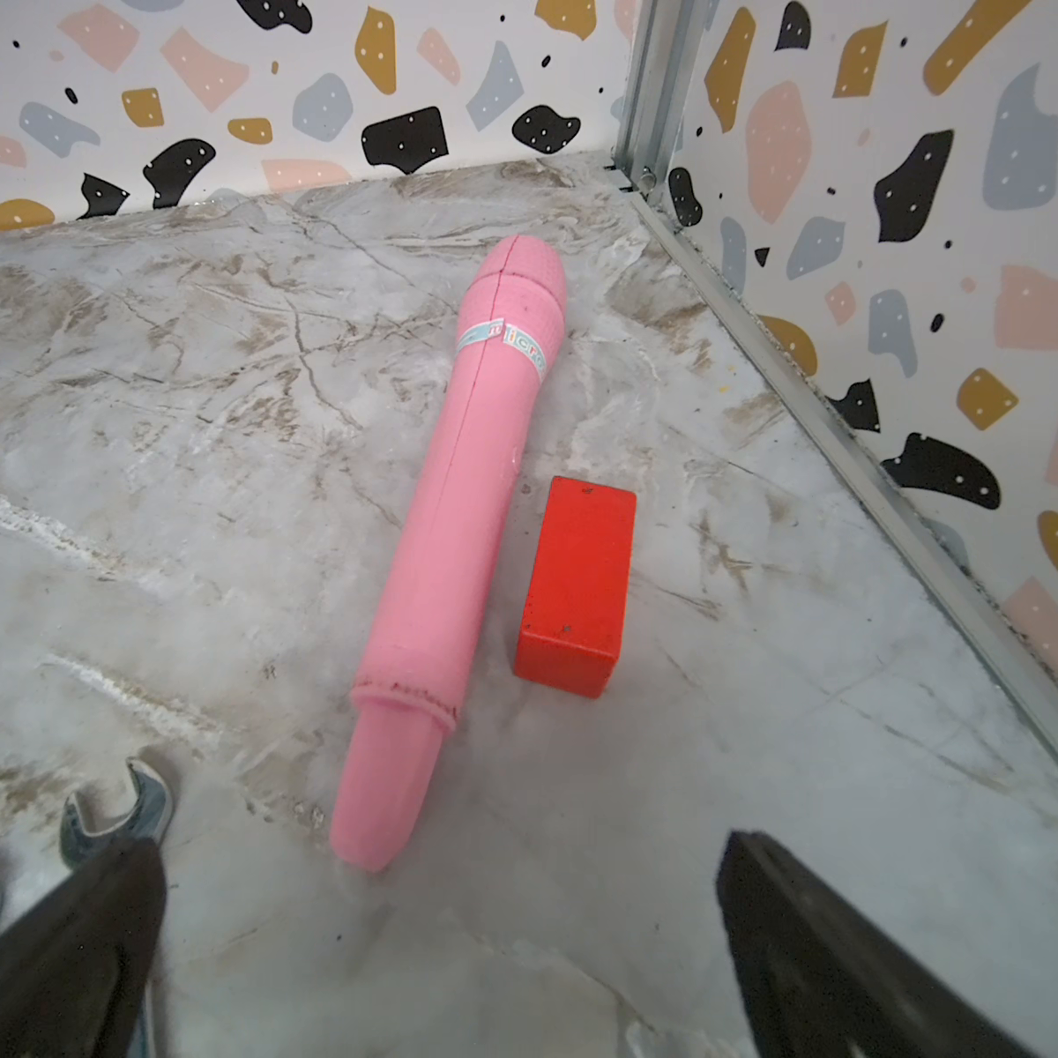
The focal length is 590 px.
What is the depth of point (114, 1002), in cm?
8.3
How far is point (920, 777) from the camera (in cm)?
17.2
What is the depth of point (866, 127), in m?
0.276
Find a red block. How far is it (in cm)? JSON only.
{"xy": [577, 592], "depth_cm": 17.5}
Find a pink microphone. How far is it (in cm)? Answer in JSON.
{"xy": [418, 655], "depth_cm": 16.3}
